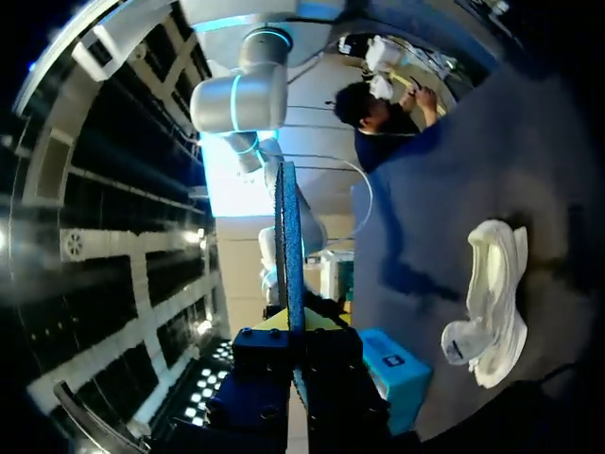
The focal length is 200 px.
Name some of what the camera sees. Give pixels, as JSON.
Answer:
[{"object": "insole", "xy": [288, 246]}, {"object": "shoe", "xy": [492, 293]}]

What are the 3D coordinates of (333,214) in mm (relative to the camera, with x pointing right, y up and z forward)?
(359, 193, 2180)

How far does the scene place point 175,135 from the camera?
476.1 cm

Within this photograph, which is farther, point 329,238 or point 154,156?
point 154,156

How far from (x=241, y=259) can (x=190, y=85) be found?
6.418 metres

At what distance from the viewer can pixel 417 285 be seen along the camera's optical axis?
0.483 metres

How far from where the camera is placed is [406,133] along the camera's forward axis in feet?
3.088

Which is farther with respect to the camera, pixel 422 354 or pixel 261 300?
pixel 261 300

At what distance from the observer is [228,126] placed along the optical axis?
0.318 metres

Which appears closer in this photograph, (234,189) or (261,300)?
(234,189)

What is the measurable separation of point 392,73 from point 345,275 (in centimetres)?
230.0

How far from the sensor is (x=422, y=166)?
17.97 inches

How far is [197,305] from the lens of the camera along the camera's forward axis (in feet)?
19.591

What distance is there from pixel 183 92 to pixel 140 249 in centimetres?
502.5

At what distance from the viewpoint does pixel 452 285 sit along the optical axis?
344mm

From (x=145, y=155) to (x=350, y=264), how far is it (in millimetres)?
5312

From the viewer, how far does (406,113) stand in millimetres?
951

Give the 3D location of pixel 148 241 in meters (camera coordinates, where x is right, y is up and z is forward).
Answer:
(-3.881, -0.253, 4.048)
